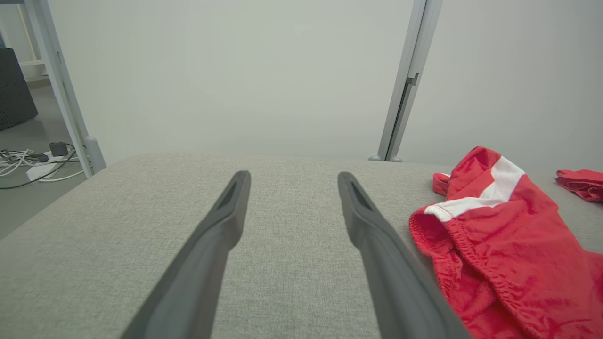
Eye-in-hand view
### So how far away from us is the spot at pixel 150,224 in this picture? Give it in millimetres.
The spot at pixel 150,224 appears at a camera distance of 263 mm.

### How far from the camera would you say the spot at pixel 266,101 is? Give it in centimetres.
From the lens, the spot at pixel 266,101 is about 68.5 cm away.

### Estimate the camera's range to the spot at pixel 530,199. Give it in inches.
Looking through the camera, the spot at pixel 530,199 is about 9.9 in away.

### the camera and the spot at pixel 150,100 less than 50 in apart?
yes

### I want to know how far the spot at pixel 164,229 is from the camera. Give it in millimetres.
The spot at pixel 164,229 appears at a camera distance of 258 mm.

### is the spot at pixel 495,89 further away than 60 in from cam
no

